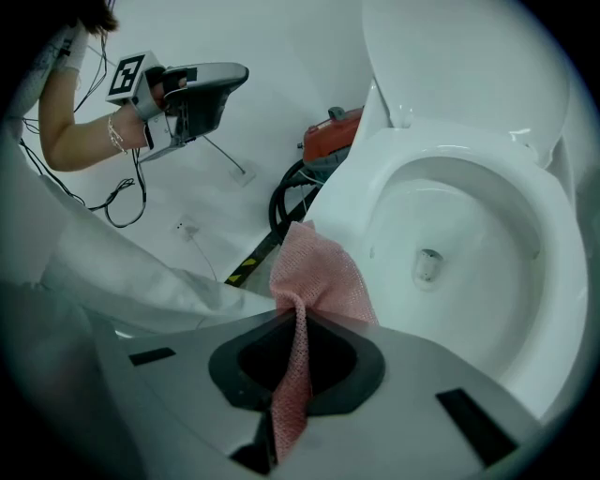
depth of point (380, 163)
0.173 m.
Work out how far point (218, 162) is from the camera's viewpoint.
0.465 m.
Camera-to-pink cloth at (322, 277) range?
0.117 m.
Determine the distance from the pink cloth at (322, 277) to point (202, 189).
0.576 m.
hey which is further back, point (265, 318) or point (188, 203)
Point (188, 203).
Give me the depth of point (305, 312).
0.099 m.
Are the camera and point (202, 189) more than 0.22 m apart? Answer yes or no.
Yes.
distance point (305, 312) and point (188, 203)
0.592 m.
